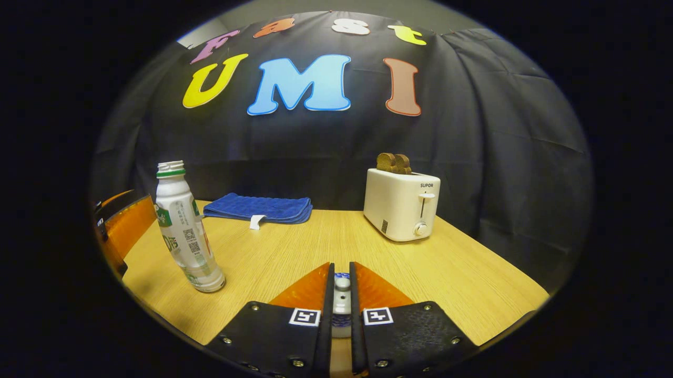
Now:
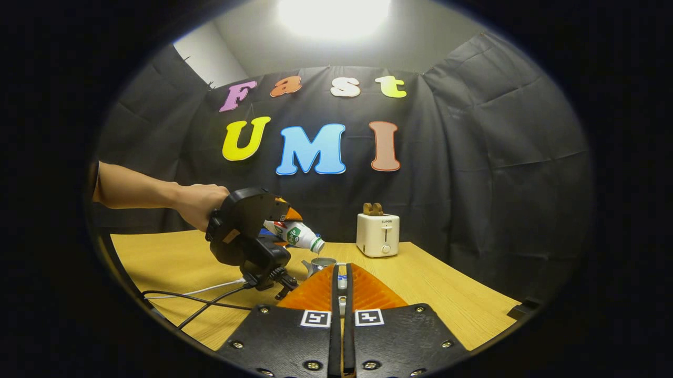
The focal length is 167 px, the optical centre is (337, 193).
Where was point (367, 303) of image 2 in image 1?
on the gripper
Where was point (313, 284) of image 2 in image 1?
on the gripper
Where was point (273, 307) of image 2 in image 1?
on the gripper
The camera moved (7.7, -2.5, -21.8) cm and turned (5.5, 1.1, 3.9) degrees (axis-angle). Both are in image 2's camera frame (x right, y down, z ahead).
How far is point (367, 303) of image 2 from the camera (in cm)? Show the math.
Match in image 1: it moves with the camera, so can't triangulate
Depth ≈ 7.7 cm
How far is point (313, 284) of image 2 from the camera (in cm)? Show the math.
Match in image 1: it moves with the camera, so can't triangulate
Depth ≈ 10.2 cm
